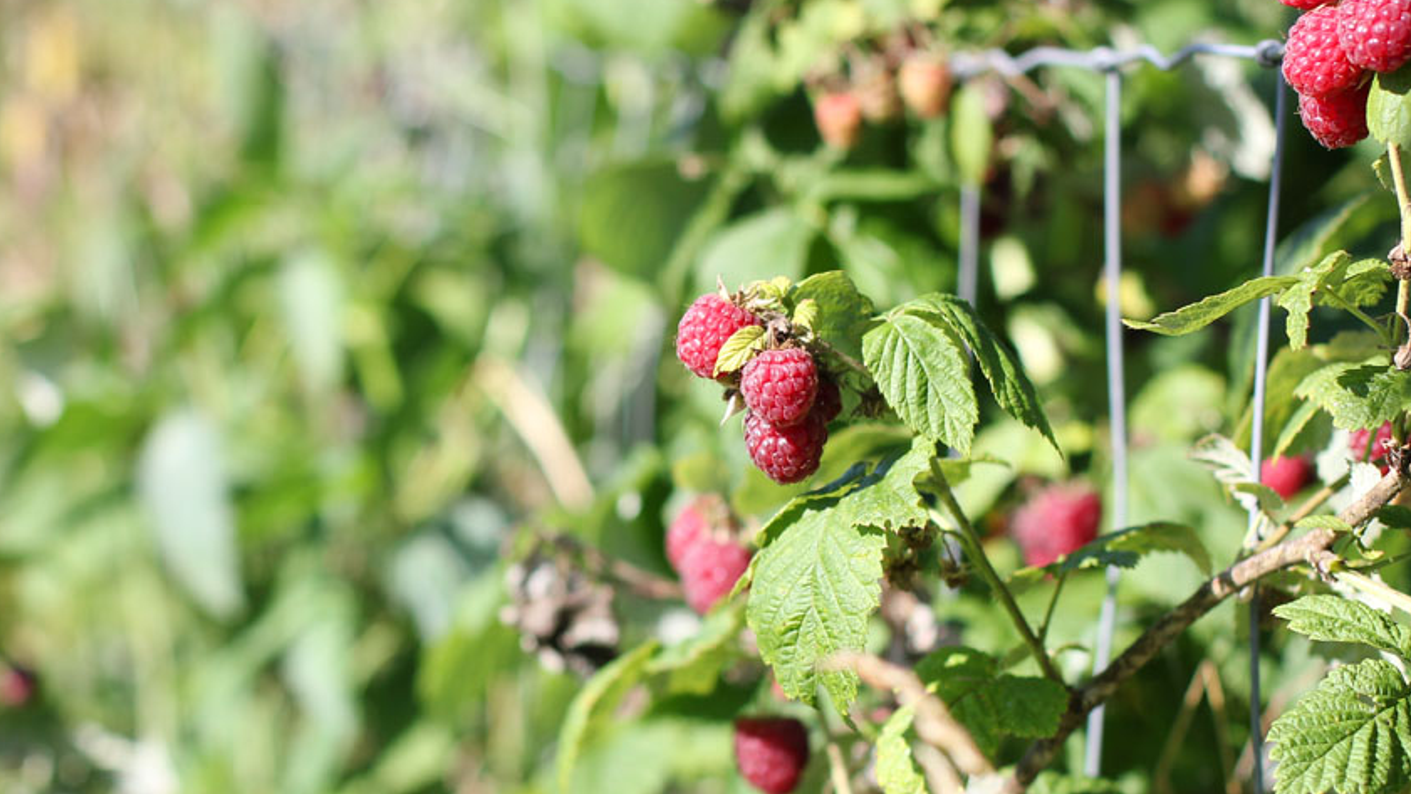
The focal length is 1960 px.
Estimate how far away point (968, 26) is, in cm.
65.7
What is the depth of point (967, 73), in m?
0.628
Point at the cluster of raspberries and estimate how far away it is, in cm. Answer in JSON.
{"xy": [1341, 29], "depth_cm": 40.7}
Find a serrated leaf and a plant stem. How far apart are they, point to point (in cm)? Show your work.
Serrated leaf: pixel (816, 600), depth ≈ 41.1 cm
Plant stem: pixel (990, 574), depth ≈ 44.3 cm
Gap in the image plane ≈ 4.3 cm
Depth gap = 44.3 − 41.1 = 3.2 cm
Straight-line distance = √(gap in the image plane² + depth gap²) = √(4.3² + 3.2²) = 5.4 cm
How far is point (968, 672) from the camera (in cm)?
47.0
